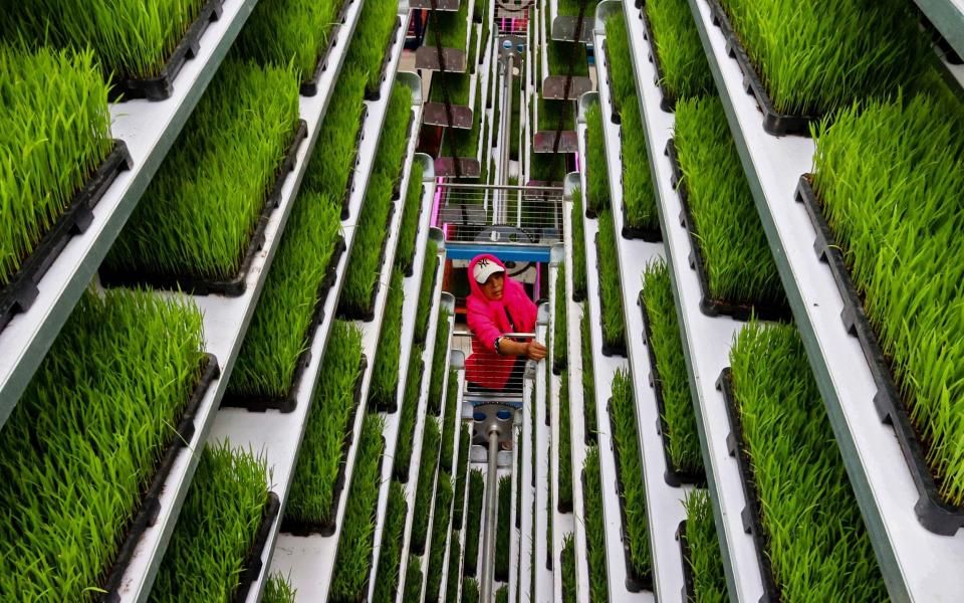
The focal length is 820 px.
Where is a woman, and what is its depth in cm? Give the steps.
Pixel: (493, 325)
Edges: (492, 255), (503, 389)
Size in the image = √((503 − 492)² + (389 − 255)²) = 134 px
Real size ≈ 73.0 cm
Depth = focal length × real size / size in the image = 820 × 73.0 / 134 = 446.7 cm
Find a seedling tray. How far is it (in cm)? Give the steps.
Pixel: (249, 254)
Edges: (104, 284), (307, 134)
Size in the image = √((307 − 104)² + (284 − 134)²) = 252 px
Real size ≈ 50.4 cm
Depth = focal length × real size / size in the image = 820 × 50.4 / 252 = 164.0 cm
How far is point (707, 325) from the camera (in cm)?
165.3
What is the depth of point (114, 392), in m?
1.33
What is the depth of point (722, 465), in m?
1.44
